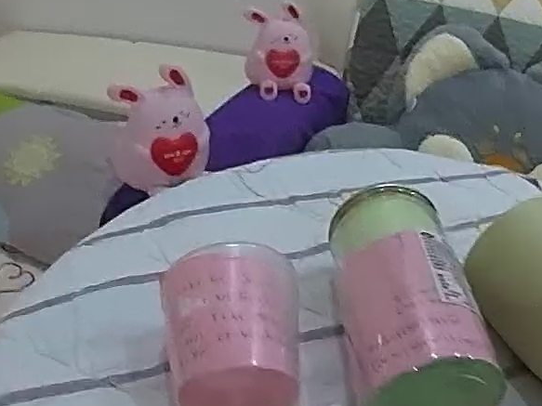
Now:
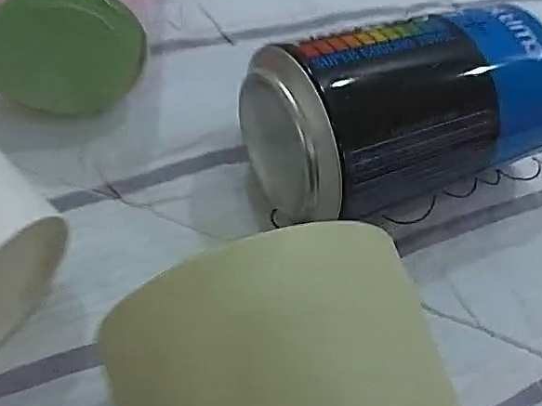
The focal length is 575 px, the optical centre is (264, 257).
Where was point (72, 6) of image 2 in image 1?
[465, 376]
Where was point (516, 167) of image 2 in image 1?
out of view
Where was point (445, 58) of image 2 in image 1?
out of view
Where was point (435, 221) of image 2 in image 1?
out of view
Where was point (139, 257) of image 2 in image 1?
out of view
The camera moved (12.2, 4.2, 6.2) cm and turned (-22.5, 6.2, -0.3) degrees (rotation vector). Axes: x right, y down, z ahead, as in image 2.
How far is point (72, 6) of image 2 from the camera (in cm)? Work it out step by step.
In image 1: (465, 376)
Lens distortion: too large to triangulate
Depth by eye: about 17.0 cm
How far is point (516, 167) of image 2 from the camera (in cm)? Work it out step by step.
In image 1: out of view, so can't triangulate
Depth by eye: about 22.8 cm
